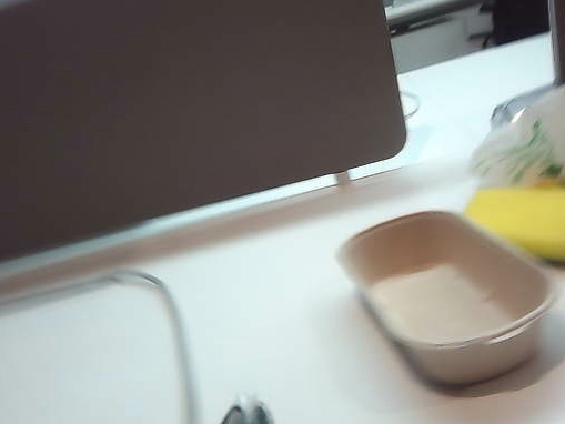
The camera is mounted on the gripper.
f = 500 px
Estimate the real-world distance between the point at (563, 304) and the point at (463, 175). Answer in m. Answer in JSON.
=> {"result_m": 0.282}
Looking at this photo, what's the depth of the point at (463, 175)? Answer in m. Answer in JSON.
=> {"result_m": 0.611}
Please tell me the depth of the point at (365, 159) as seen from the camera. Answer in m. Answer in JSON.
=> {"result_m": 0.684}
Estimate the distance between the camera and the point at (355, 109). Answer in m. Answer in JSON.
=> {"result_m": 0.656}
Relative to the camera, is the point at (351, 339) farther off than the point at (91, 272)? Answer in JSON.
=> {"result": false}
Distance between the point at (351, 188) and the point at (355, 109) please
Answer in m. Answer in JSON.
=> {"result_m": 0.106}
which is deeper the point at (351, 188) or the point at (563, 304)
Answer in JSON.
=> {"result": "point at (351, 188)"}
